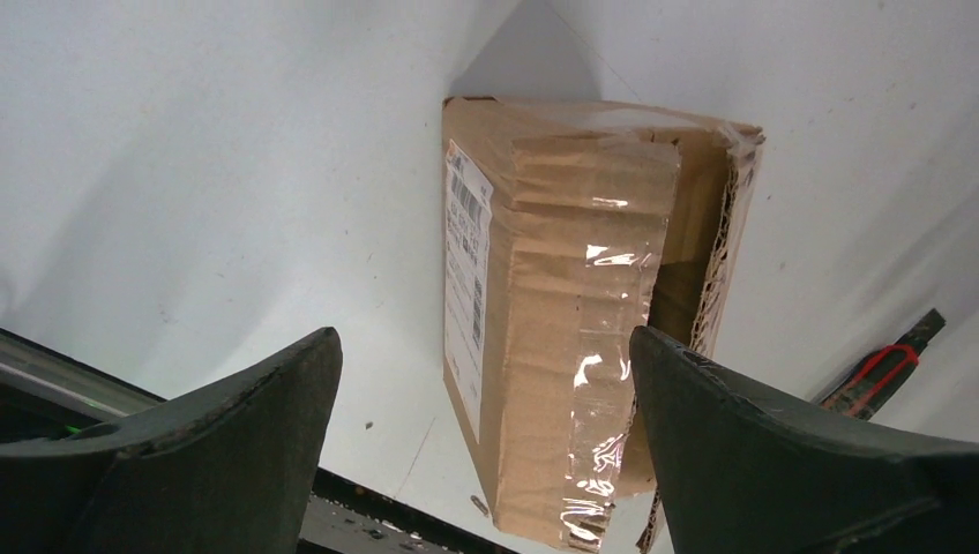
> lateral delta fingertips to the box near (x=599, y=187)
I need it in m. Use signs: + is right.
0.035
> Project the fingertip-to-white label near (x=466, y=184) vector onto the approach axis: how long is it? I need it in m.
0.081
> How far should the hand move laterally to line up with the white label? I need it in m. Positive means right.
-0.008
